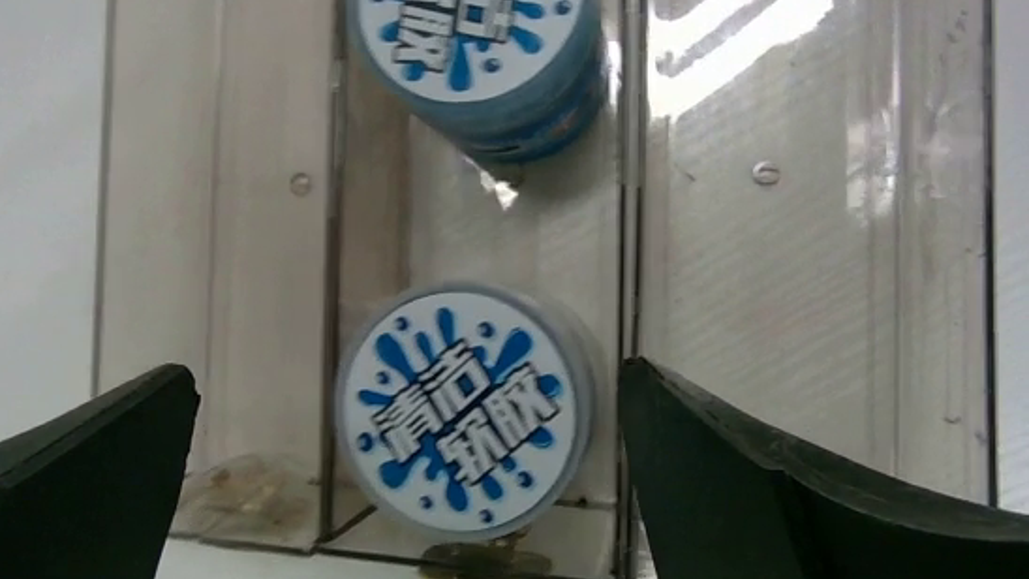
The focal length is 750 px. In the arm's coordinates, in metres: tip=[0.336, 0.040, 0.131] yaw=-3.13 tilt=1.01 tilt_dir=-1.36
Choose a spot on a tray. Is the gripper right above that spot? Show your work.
Tray: pixel (767, 49)
Going straight down, the gripper lands at: (453, 373)
Error right in the image ≈ 0.084 m
Error up in the image ≈ 0.099 m
Image right, in the arm's axes = (cos(yaw), sin(yaw)) = (cos(-3.13), sin(-3.13)) = (-1.000, -0.012)
Image up, in the arm's axes = (-sin(yaw), cos(yaw)) = (0.012, -1.000)
Move = error right · image right + error up · image up = 0.084 · (-1.000, -0.012) + 0.099 · (0.012, -1.000) = (-0.083, -0.100) m
Goal = tip + move = (0.336, 0.040) + (-0.083, -0.100) = (0.253, -0.060) m
Length of the move = √((-0.083)² + (-0.100)²) = 0.130 m
Lined up (within 0.02 m)? 0.130 ≥ 0.02, so no
